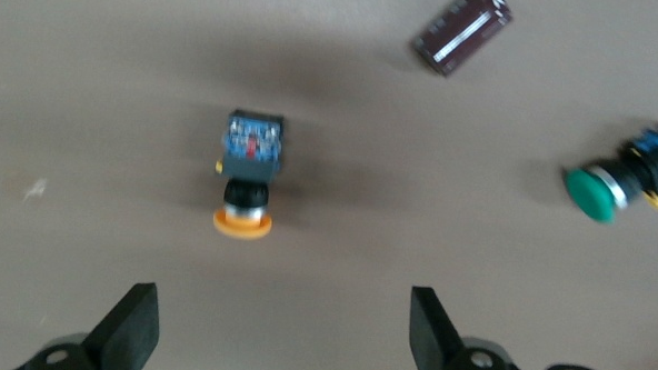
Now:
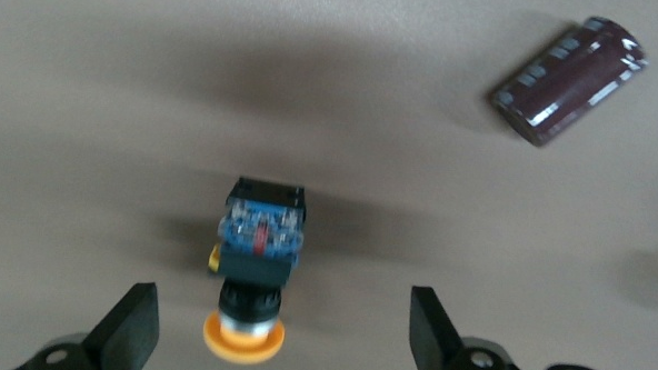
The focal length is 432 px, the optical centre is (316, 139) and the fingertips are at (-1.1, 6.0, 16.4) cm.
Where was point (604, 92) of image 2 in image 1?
[484, 38]
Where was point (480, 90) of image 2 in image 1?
[406, 38]
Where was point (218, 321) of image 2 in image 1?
[224, 212]
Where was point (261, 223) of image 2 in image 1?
[251, 135]
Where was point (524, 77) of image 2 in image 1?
[432, 27]
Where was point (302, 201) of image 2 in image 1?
[281, 121]
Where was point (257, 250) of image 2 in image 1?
[249, 154]
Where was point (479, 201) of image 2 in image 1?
[410, 122]
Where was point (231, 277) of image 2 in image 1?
[232, 176]
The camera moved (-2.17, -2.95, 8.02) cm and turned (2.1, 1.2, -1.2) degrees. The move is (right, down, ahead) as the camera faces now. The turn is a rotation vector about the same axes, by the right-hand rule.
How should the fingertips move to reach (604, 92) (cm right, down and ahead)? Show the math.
In image 1: (484, 38)
Lens distortion: small
Corrected for the turn = (484, 38) rotated by (-2.1, -1.2, 1.2) degrees = (474, 59)
Disparity in x = 474 − 604 = -130 px
Pixels from centre = 474 − 316 = 158 px
Depth = (focal length × move right − pixels from centre × move ahead) ÷ disparity = (432 × (-2.17) − 158 × 8.02) ÷ (-130) = (-937.44 − 1267.16) ÷ (-130) = -2204.6 ÷ (-130) = 17.0 cm
Right of the camera ≈ 11.5 cm
Down from the camera ≈ -1.9 cm
From the fingertips = (right, down, depth) − fingertips = (11.5, -1.9, 17.0) − (-1.1, 6.0, 16.4) = (12.6, -7.9, 0.6) cm
Would the fingertips close on that exact spot? no
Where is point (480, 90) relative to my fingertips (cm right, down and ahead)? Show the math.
In image 1: (406, 38)
Lens distortion: small
Corrected for the turn = (406, 38) rotated by (-2.1, -1.2, 1.2) degrees = (398, 57)
Disparity in x = 398 − 480 = -82 px
Pixels from centre = 398 − 316 = 82 px
Depth = (focal length × move right − pixels from centre × move ahead) ÷ disparity = (432 × (-2.17) − 82 × 8.02) ÷ (-82) = (-937.44 − 657.64) ÷ (-82) = -1595.08 ÷ (-82) = 19.5 cm
Right of the camera = (x − centre x) × depth ÷ focal length = (480 − 316) × 19.5 ÷ 432 = 7.4 cm
Down from the camera = (y − centre y) × depth ÷ focal length = (90 − 139) × 19.5 ÷ 432 = -2.2 cm
From the fingertips = (right, down, depth) − fingertips = (7.4, -2.2, 19.5) − (-1.1, 6.0, 16.4) = (8.5, -8.2, 3.1) cm
Would the fingertips close on that exact spot? no
